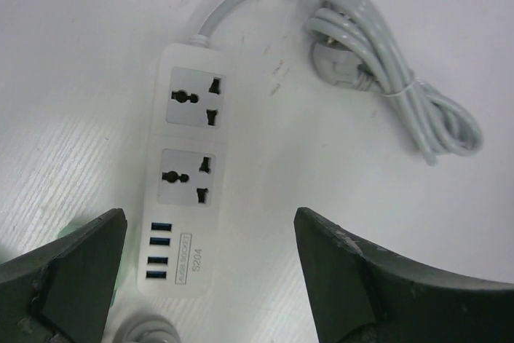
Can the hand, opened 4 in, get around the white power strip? yes
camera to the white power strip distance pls approx. 7.7 in
